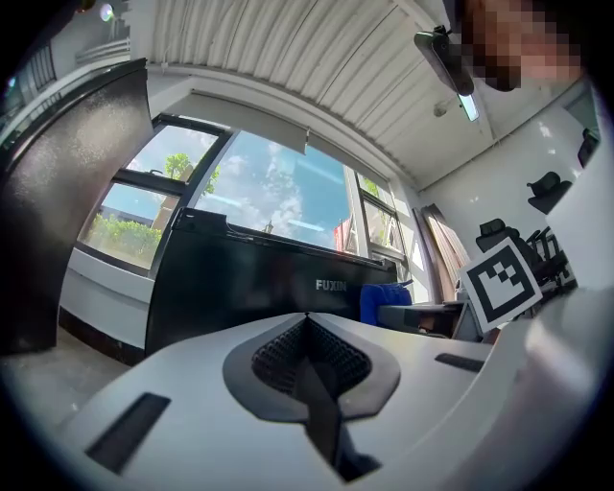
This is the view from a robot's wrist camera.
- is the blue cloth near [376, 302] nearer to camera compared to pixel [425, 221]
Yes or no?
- yes
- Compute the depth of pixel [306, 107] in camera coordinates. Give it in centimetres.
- 158.2 cm
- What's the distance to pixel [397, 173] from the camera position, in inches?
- 95.9 in
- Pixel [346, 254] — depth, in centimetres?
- 23.0 cm
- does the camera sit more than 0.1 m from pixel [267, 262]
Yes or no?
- yes
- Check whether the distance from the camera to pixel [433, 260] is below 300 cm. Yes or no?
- yes
